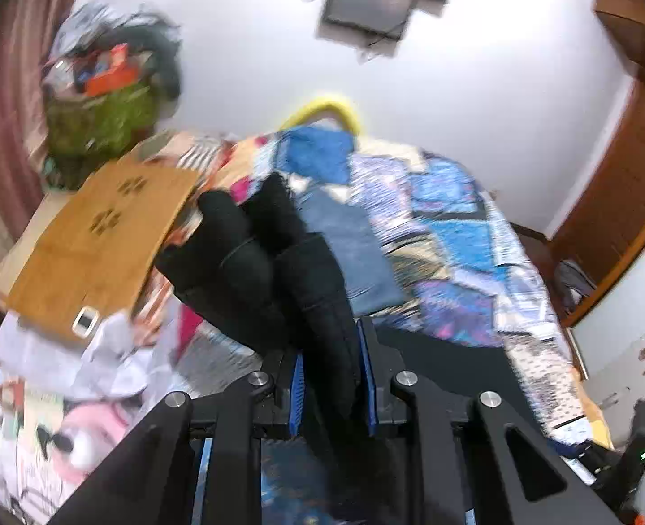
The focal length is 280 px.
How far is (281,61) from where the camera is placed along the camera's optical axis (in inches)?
44.51

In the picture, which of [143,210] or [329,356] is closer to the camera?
[329,356]

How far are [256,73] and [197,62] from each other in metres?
0.348

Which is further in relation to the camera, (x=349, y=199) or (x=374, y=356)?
(x=349, y=199)

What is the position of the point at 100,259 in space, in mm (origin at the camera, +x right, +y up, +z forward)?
(-423, 4, 400)

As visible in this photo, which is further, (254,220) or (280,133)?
(280,133)

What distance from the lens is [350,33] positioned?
1021 mm

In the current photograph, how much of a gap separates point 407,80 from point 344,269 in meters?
1.275

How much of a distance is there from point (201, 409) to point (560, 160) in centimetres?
244.9

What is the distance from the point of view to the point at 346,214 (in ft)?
1.957

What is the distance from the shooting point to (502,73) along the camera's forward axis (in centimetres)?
107.1

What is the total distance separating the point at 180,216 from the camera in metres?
0.587

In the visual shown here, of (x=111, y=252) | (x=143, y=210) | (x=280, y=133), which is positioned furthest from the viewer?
(x=280, y=133)

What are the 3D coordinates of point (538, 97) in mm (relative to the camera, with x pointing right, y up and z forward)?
(1385, 1065, 1123)

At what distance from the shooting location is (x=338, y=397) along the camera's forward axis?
0.292 ft

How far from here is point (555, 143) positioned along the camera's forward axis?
4.385 feet

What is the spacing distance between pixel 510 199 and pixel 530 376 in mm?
1853

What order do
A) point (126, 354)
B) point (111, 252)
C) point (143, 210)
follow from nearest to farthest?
1. point (126, 354)
2. point (111, 252)
3. point (143, 210)

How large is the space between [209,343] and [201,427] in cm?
29.6

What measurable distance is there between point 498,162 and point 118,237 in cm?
203.5

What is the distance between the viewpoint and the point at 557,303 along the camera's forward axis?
1404mm

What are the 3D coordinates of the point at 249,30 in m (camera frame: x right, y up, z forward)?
(-0.381, 1.159, 0.987)

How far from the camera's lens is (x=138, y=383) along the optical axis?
1.039 ft
